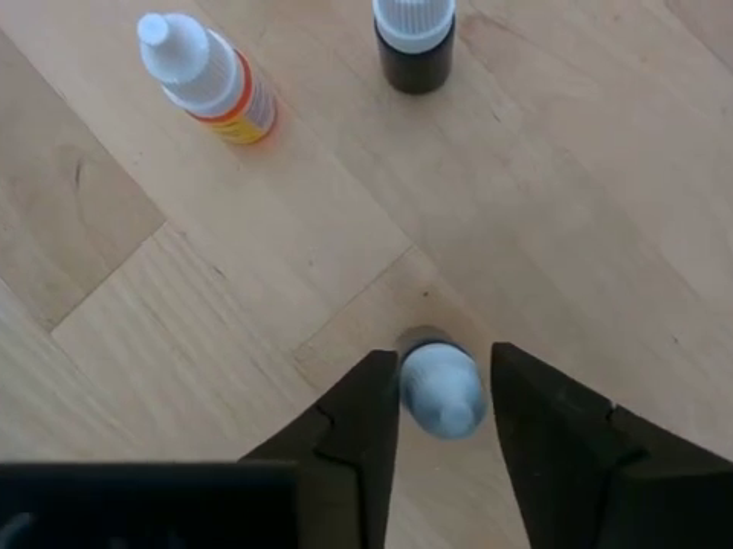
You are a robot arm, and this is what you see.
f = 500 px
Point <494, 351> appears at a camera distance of ten centimetres.
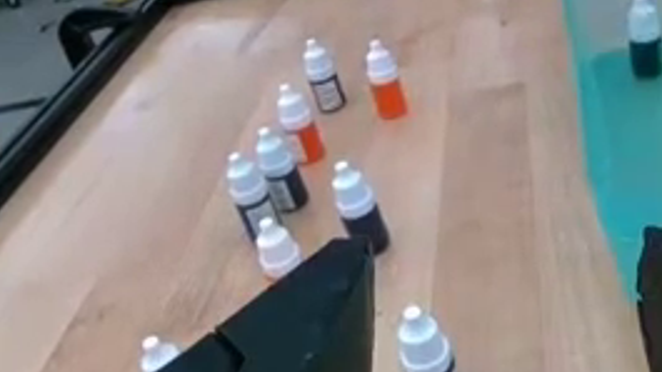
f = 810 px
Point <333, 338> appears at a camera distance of eight centimetres.
